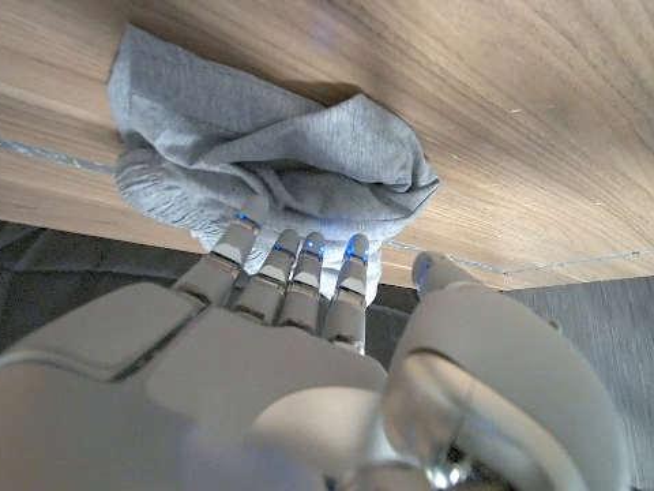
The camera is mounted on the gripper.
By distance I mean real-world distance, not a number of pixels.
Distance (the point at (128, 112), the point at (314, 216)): 121 millimeters
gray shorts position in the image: (266, 143)
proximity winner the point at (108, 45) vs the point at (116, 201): The point at (108, 45)
